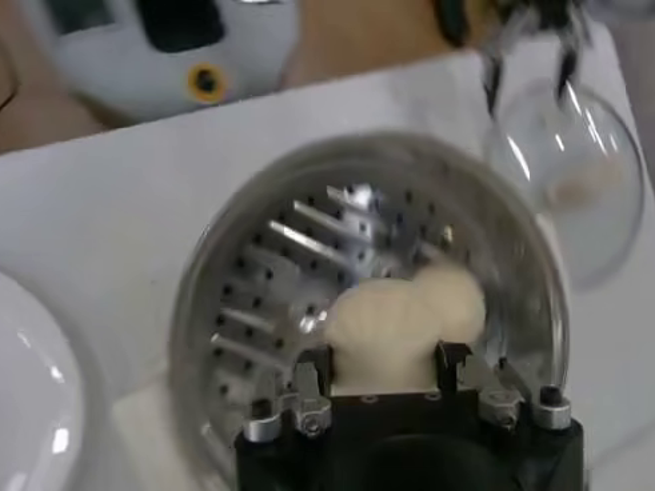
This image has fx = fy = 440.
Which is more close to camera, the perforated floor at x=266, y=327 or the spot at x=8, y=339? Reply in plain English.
Out of the perforated floor at x=266, y=327 and the spot at x=8, y=339, closest to the camera is the perforated floor at x=266, y=327.

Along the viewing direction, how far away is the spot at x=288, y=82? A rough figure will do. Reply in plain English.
Relative to the camera, the spot at x=288, y=82 sits at a depth of 1271 millimetres.

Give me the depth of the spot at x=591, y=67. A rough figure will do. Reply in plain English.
The z-distance from the camera to the spot at x=591, y=67 is 617 millimetres.

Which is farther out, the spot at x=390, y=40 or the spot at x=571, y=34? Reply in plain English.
Given the spot at x=390, y=40 and the spot at x=571, y=34, the farther one from the lens is the spot at x=390, y=40.

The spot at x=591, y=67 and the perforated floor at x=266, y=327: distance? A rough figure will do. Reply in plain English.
In the real scene, the spot at x=591, y=67 and the perforated floor at x=266, y=327 are separated by 606 millimetres, point to point.

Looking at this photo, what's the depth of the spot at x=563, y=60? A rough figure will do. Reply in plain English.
From the look of it, the spot at x=563, y=60 is 497 millimetres from the camera.

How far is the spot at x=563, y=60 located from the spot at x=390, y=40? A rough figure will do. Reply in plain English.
The distance separating the spot at x=563, y=60 and the spot at x=390, y=40 is roughly 957 millimetres.

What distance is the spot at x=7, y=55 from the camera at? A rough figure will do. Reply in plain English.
The camera is separated from the spot at x=7, y=55 by 1072 millimetres.

